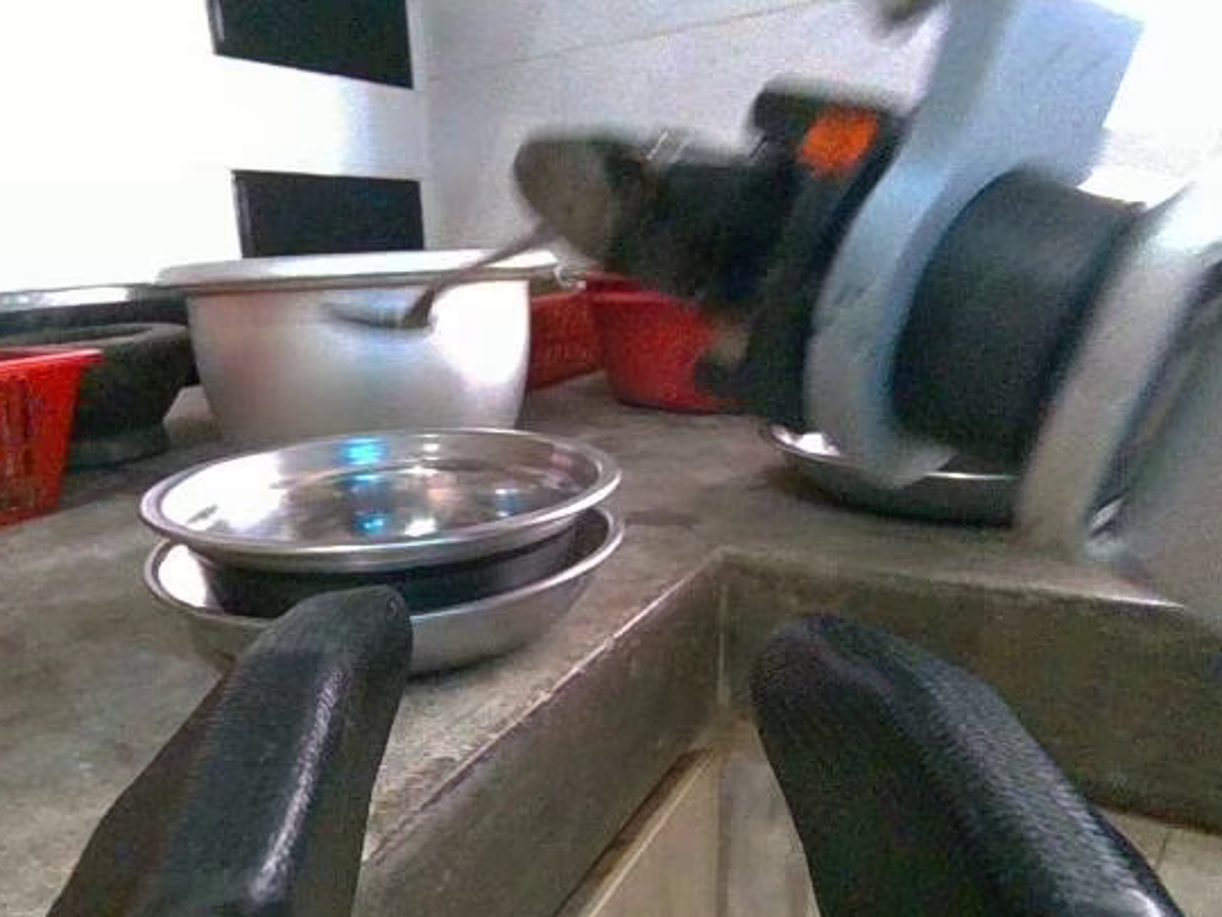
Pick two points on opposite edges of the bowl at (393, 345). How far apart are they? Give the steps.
Actual size ≈ 19.1 cm
Edge pixels: (196, 355), (529, 339)
Size in pixels = sqrt((529 - 196)^2 + (355 - 339)^2) = 333 px
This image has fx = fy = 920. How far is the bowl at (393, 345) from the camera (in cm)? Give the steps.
Distance = focal length * actual size / size in pixels = 920 * 19.1 / 333 = 52.8 cm
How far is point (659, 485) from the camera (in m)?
0.50
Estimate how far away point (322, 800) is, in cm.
6.5
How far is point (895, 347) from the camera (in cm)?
13.4
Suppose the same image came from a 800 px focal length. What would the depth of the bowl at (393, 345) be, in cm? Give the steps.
Distance = focal length * actual size / size in pixels = 800 * 19.1 / 333 = 45.9 cm
